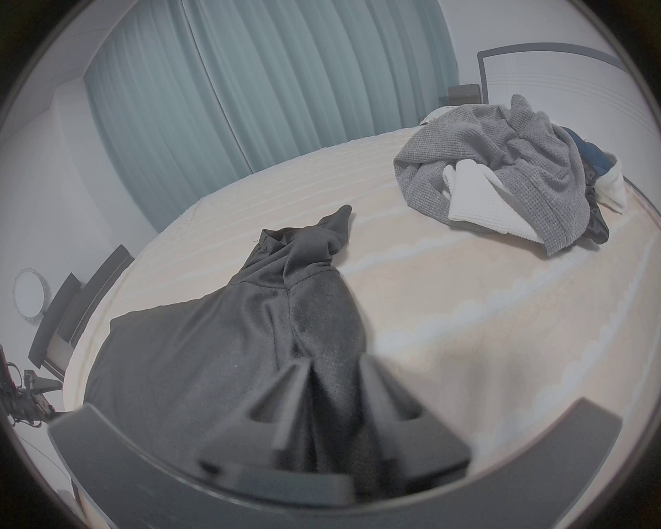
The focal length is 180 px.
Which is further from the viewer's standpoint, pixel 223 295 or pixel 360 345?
pixel 223 295

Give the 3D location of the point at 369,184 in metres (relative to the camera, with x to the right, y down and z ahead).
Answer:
(0.072, -0.144, 0.299)

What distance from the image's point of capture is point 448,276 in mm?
126

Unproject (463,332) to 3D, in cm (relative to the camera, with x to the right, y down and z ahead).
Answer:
(8.6, 4.4, 9.4)

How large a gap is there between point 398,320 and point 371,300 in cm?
2.6

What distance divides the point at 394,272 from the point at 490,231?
11.2 centimetres

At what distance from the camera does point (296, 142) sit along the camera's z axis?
1.137 meters

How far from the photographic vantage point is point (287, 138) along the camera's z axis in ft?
3.660

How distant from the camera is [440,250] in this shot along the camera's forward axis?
0.147 metres

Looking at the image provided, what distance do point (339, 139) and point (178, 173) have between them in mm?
1500

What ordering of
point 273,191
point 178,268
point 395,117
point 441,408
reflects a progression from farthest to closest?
point 395,117
point 273,191
point 178,268
point 441,408

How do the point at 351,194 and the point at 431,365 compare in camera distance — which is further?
the point at 351,194

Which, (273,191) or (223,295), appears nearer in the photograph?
(223,295)

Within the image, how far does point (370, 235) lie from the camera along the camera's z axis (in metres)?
0.190

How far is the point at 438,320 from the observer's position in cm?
10.5

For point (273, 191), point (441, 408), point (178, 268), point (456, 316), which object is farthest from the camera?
point (273, 191)

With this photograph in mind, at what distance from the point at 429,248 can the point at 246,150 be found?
1.524 meters

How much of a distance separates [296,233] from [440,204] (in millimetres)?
178

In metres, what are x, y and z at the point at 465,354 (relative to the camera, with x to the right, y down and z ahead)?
(0.082, 0.054, 0.084)

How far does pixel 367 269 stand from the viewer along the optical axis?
15.7 centimetres

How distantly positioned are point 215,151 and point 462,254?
171.6 centimetres

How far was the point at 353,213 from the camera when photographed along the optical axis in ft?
0.772

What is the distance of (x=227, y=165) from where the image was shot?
1232 mm
